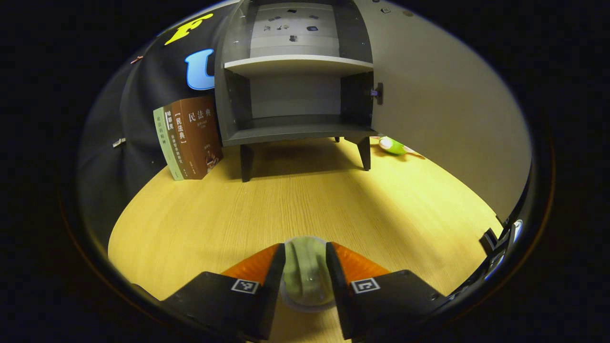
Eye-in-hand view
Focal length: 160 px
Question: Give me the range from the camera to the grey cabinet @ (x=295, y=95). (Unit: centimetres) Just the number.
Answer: 49.2

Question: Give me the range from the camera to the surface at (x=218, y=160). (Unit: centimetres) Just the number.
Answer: 47.5

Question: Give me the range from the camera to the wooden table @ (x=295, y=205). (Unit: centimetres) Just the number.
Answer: 29.1

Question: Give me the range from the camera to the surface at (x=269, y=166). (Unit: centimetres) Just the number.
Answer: 43.1

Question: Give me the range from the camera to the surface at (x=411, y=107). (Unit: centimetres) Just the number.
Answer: 18.8

